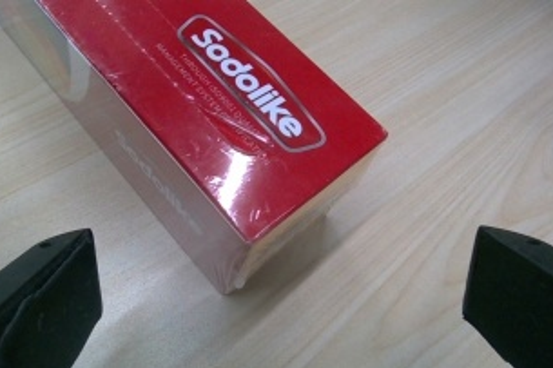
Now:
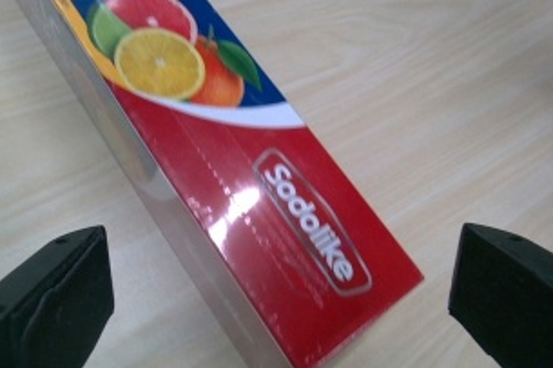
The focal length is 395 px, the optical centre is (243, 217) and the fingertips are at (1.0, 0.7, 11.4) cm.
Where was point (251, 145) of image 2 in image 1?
[174, 13]
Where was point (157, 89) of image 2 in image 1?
out of view
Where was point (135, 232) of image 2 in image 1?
[74, 156]
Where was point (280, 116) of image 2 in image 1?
out of view
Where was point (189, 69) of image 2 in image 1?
out of view
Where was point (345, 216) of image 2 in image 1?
[288, 75]
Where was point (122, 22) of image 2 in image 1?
out of view
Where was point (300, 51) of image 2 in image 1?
out of view
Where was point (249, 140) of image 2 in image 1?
[172, 7]
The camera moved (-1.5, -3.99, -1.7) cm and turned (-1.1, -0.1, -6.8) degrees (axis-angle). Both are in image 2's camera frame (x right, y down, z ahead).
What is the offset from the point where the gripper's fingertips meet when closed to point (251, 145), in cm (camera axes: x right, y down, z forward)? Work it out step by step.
In image 1: (174, 13)
Lens distortion: small
Corrected for the turn = (174, 13) rotated by (1.1, 0.1, 6.8) degrees = (199, -3)
Disparity in y = -3 - 145 = -148 px
Pixels from centre = -3 - 217 = -220 px
Depth = (focal length × move down - pixels from centre × move ahead) / disparity = (395 × (-3.99) - (-220) × (-1.7)) / (-148) = (-1576.05 - 374) / (-148) = -1950.05 / (-148) = 13.2 cm
Right of the camera = (x - centre x) × depth / focal length = (251 - 243) × 13.2 / 395 = 0.3 cm
Down from the camera = (y - centre y) × depth / focal length = (145 - 217) × 13.2 / 395 = -2.4 cm
Offset = (right, down, depth) - fingertips = (0.3, -2.4, 13.2) - (1.0, 0.7, 11.4) = (-0.7, -3.1, 1.8) cm
Between the fingers? no
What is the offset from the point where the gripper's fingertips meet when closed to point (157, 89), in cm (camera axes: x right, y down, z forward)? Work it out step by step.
In image 1: out of view, so can't triangulate
Depth ≈ 12.9 cm
Right of the camera = (x - centre x) × depth / focal length = (157 - 243) × 12.9 / 395 = -2.8 cm
Down from the camera = (y - centre y) × depth / focal length = (89 - 217) × 12.9 / 395 = -4.2 cm
Offset = (right, down, depth) - fingertips = (-2.8, -4.2, 12.9) - (1.0, 0.7, 11.4) = (-3.8, -4.9, 1.5) cm
Between the fingers? no
